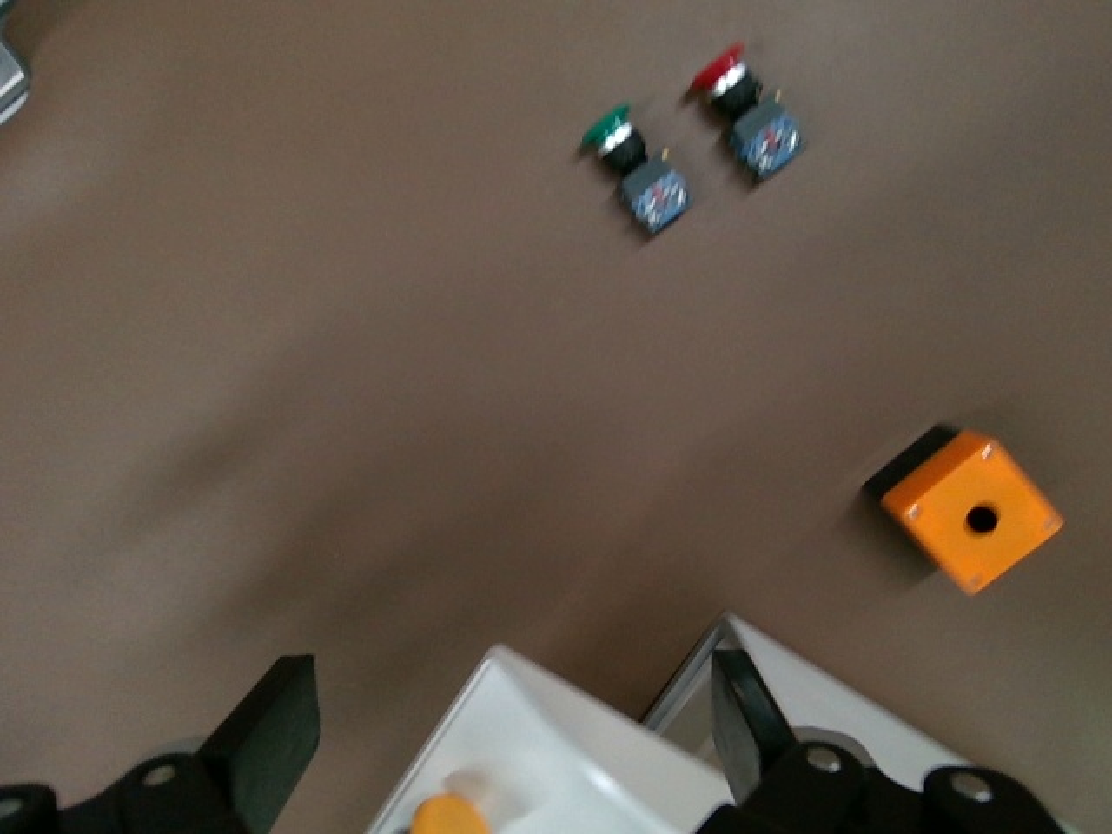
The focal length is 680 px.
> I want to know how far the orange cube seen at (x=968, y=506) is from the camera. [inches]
The camera is 16.9 in from the orange cube seen at (x=968, y=506).
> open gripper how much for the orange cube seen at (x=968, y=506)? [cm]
It measures about 7.9 cm.
